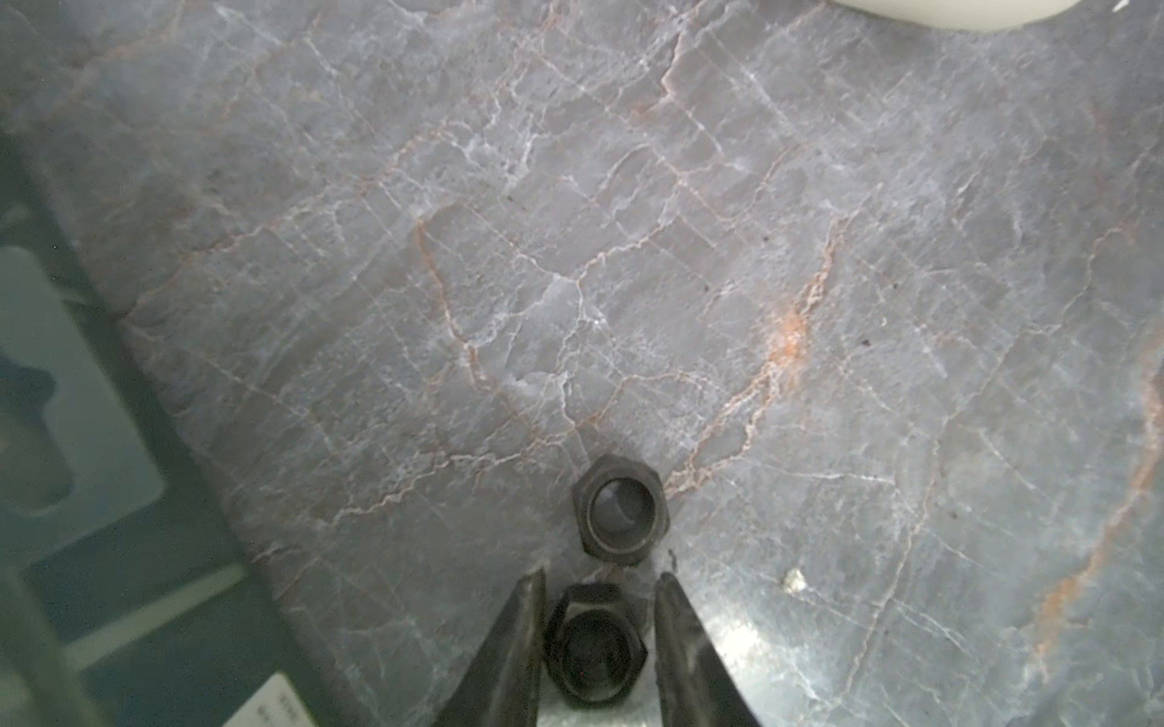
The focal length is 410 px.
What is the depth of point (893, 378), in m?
0.112
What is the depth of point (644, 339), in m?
0.107
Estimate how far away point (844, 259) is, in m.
0.114
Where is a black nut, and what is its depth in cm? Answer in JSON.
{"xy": [620, 501], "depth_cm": 10.2}
